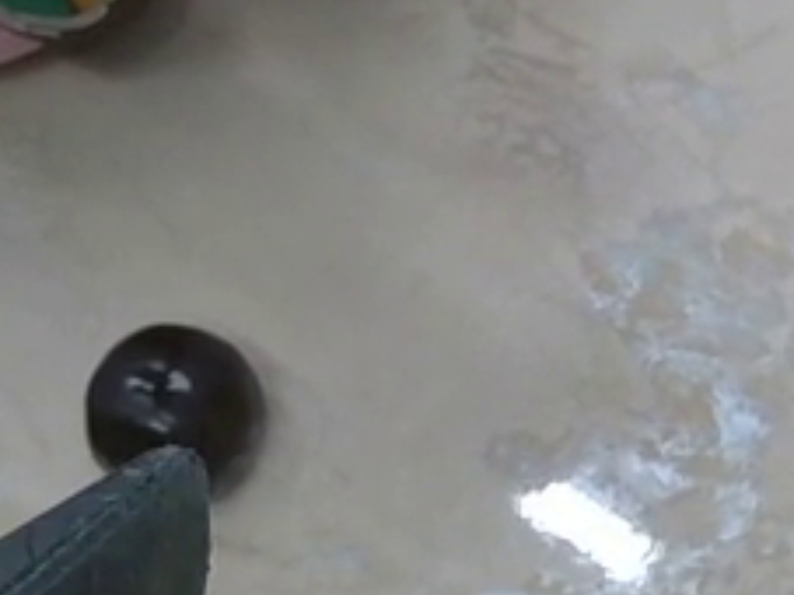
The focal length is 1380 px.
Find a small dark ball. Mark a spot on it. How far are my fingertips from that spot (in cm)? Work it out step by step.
Where the fingertips would meet: at (536, 474), depth ≈ 14.9 cm
Small dark ball: at (176, 390), depth ≈ 46.9 cm
Forward = object depth − fingertip depth = 46.9 − 14.9 = 32.0 cm
Right of the fingertips ≈ -12.5 cm
Down from the fingertips ≈ 1.0 cm
Distance = √(forward² + right² + down²) = √(32.0² + (-12.5)² + 1.0²) = 34.4 cm
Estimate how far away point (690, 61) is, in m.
0.554
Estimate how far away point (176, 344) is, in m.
0.478
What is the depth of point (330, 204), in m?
0.553
